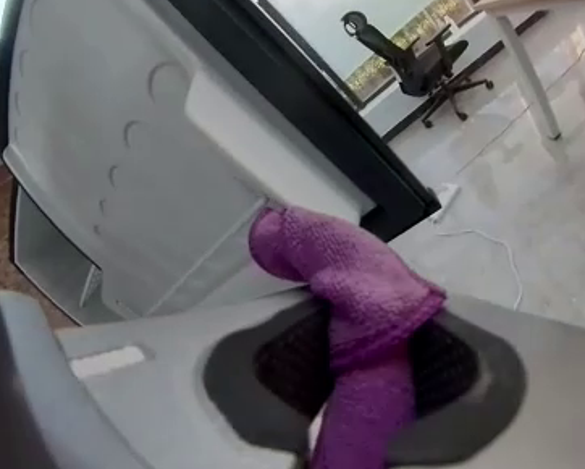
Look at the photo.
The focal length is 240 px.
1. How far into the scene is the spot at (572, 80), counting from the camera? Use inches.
about 23.7 inches
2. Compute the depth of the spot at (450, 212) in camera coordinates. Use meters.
about 1.102 meters
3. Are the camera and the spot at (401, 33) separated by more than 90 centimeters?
yes
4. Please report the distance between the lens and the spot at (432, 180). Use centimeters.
about 132.1 centimeters
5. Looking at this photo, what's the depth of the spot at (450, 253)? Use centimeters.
about 100.1 centimeters
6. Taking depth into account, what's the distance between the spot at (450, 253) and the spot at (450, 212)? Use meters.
about 0.245 meters
